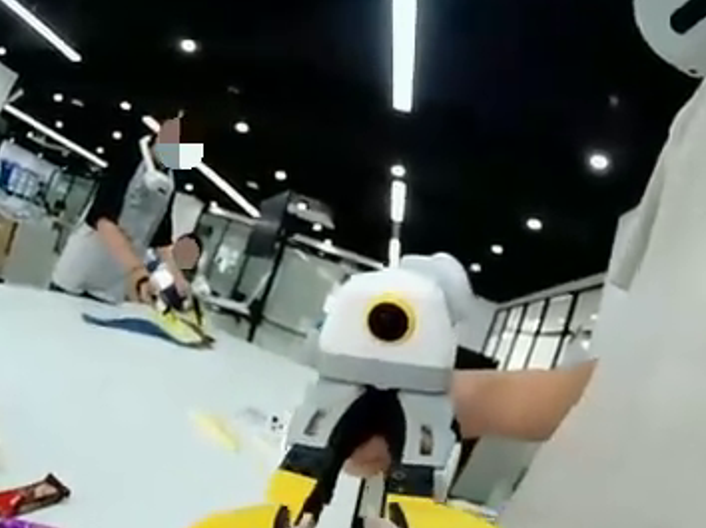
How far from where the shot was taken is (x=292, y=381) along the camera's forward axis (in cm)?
146.3

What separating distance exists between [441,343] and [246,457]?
21.48 inches

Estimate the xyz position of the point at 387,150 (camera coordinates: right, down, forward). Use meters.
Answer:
(0.352, -1.136, 4.114)

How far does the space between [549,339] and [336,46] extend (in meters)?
4.335

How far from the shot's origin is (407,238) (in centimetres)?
593.6

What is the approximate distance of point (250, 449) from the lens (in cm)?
68.0

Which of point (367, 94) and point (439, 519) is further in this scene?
point (367, 94)

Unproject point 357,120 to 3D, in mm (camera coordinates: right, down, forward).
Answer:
(56, -1344, 3801)

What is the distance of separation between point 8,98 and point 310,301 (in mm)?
5207

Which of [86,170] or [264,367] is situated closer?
[264,367]

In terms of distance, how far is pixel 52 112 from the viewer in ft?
15.144

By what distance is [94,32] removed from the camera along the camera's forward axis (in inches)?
124.49

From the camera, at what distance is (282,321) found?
5772mm

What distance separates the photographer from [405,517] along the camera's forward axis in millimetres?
91

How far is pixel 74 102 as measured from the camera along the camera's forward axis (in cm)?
447.6

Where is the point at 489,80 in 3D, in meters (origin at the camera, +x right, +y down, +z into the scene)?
(0.943, -1.278, 2.623)

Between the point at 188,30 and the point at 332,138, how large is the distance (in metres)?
1.842

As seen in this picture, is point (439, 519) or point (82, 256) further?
point (82, 256)

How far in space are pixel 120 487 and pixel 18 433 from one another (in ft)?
0.502

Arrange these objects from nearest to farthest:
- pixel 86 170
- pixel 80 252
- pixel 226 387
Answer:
pixel 226 387 → pixel 80 252 → pixel 86 170

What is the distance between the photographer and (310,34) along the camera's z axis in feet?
9.220

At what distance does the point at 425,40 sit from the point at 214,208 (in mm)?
4269

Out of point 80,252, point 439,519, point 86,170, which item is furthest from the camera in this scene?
point 86,170
